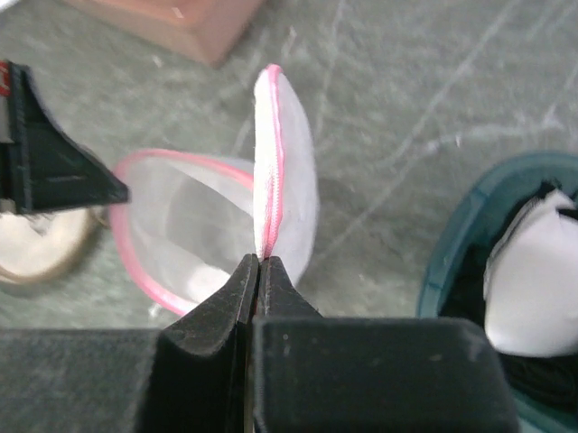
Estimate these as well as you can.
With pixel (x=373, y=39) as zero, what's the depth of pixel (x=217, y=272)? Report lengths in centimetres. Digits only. -18.7
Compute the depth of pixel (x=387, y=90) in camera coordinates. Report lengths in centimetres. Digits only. 50.9
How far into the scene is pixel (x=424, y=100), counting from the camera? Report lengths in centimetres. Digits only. 49.7
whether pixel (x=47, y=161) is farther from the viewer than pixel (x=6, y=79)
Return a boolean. true
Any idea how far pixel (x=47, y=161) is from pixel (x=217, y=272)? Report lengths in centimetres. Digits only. 15.9
